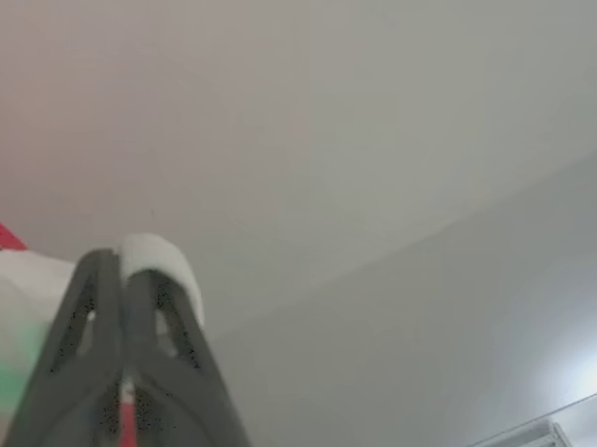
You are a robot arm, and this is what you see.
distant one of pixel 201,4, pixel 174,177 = pixel 174,177
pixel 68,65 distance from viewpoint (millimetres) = 424
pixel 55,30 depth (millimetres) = 400
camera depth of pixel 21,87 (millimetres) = 422
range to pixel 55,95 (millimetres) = 438
